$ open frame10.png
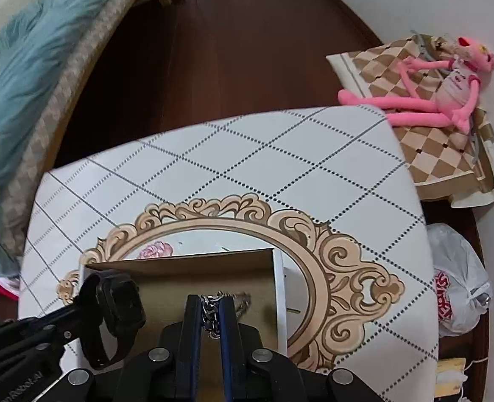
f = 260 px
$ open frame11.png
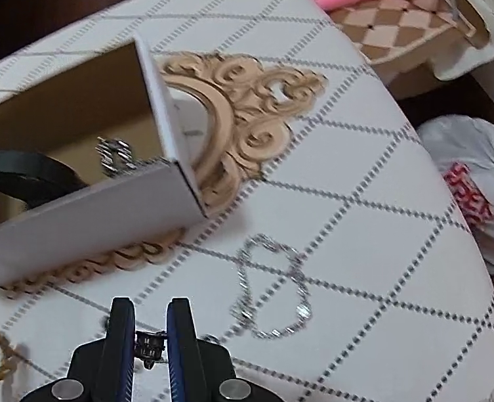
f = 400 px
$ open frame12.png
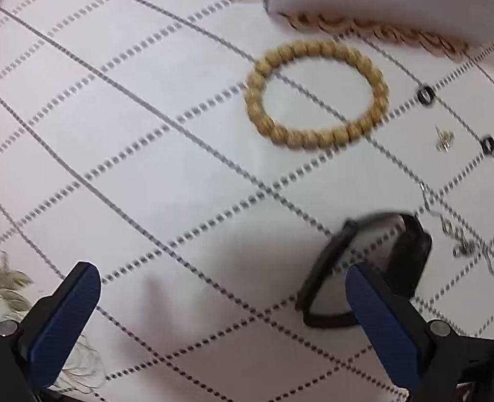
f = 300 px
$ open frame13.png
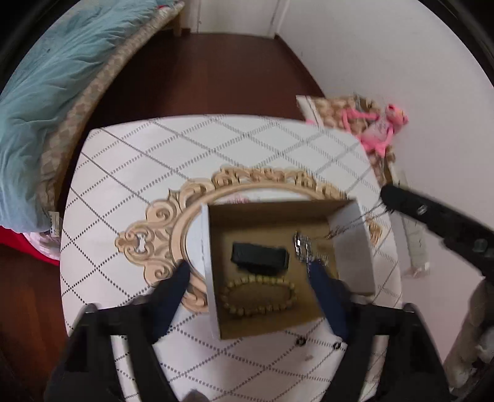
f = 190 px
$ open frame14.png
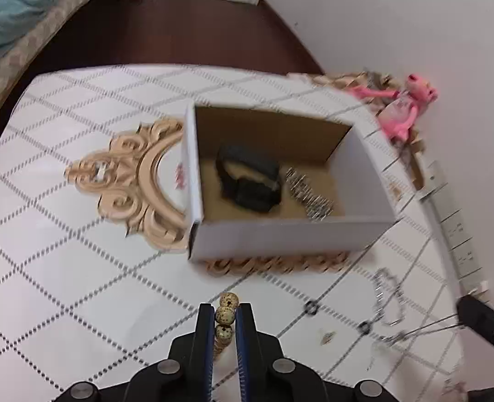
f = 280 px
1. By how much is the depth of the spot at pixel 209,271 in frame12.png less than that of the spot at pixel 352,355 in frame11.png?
53 mm
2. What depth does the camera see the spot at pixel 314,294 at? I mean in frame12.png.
150 mm
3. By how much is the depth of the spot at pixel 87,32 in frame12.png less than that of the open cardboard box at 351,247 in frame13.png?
53 mm
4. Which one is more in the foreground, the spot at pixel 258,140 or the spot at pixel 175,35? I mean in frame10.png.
the spot at pixel 258,140
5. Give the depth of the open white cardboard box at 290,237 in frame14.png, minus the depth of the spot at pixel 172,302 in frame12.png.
59 mm
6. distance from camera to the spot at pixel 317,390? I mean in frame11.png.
203 mm
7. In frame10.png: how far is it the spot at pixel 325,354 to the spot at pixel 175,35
1647 mm
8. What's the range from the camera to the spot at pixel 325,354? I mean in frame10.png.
200 mm
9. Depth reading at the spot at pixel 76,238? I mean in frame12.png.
155 mm
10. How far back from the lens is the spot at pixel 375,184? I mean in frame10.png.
258 mm
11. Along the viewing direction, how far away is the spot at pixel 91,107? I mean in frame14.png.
299 mm
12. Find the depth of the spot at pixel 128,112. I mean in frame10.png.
1056 mm
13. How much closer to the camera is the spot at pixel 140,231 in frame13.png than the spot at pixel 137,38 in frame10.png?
1191 mm
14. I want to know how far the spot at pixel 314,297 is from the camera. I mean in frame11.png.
229 mm
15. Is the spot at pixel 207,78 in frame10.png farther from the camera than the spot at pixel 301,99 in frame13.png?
yep
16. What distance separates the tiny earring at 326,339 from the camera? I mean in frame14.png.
222 mm
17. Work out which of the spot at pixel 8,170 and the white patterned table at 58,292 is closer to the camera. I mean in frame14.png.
the white patterned table at 58,292
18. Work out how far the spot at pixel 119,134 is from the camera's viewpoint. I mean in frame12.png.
157 mm
